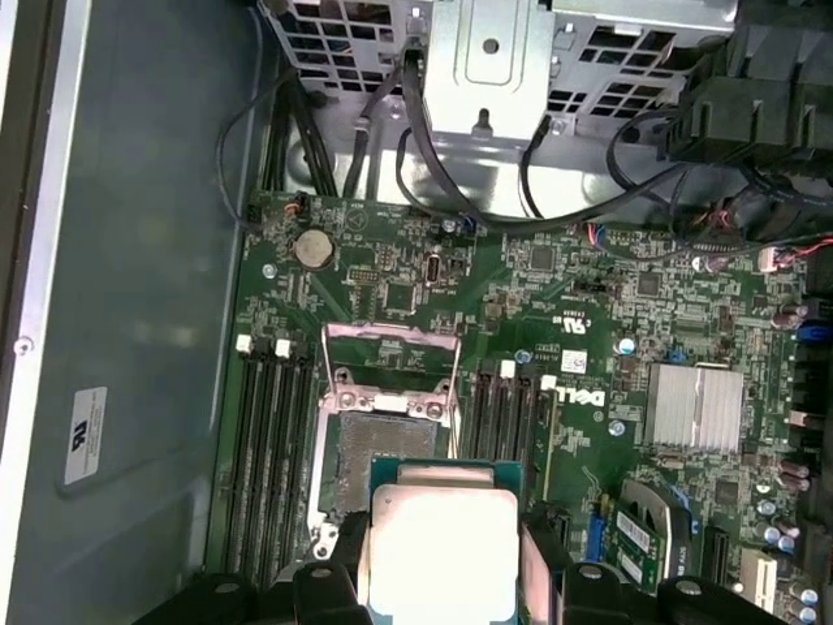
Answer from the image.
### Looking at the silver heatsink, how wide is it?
Around 1.8 inches.

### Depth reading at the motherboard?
Around 10.9 inches.

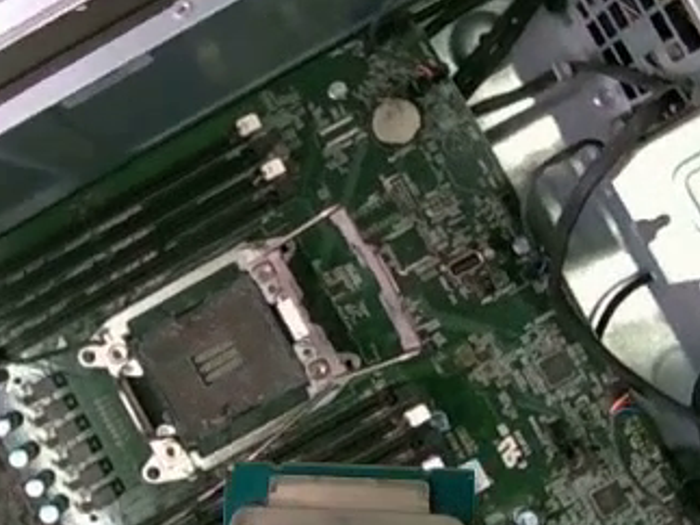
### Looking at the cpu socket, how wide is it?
Around 3.0 inches.

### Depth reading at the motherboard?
Around 14.4 inches.

